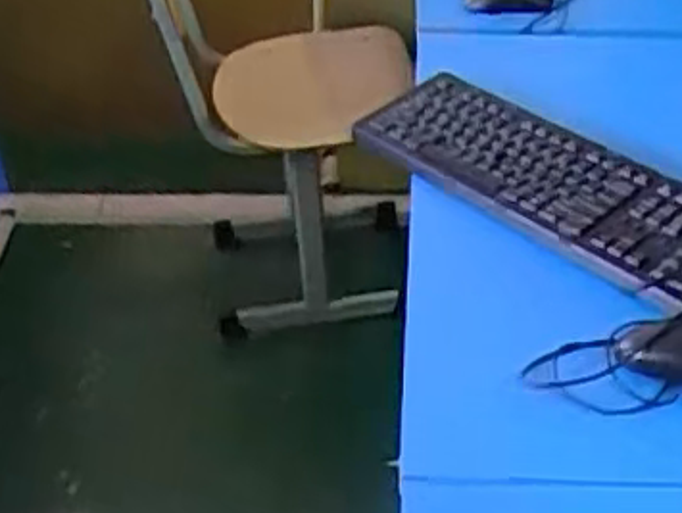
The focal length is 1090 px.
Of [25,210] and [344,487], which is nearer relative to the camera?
[344,487]

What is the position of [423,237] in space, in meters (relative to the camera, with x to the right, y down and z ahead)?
(0.080, -0.019, 1.056)

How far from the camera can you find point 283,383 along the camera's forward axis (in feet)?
6.94

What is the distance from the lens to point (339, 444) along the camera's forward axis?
2068 mm

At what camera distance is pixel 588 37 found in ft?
4.24

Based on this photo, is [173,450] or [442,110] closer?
[442,110]

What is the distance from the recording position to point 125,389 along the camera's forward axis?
2186mm

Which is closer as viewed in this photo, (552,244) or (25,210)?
(552,244)

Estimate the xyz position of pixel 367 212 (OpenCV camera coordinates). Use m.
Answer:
(0.055, -0.090, 2.224)

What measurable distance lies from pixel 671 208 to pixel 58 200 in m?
1.63

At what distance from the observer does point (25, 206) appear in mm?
2354

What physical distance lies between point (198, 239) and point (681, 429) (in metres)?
1.58

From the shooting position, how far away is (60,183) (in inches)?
94.47

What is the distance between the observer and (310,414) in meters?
2.10

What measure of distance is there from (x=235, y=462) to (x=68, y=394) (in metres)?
0.35

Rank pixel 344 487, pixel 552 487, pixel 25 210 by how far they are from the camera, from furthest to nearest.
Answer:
pixel 25 210, pixel 344 487, pixel 552 487

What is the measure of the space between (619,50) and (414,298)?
1.697 feet

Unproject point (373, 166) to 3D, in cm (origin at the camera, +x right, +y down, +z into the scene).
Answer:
(6.5, -17.8, 216.2)

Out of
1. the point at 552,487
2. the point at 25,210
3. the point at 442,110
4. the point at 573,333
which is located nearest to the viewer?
the point at 552,487

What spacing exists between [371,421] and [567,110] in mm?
869

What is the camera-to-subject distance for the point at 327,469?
2073 mm

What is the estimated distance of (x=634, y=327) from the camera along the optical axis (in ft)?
2.87

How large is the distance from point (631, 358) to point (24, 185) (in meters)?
1.85
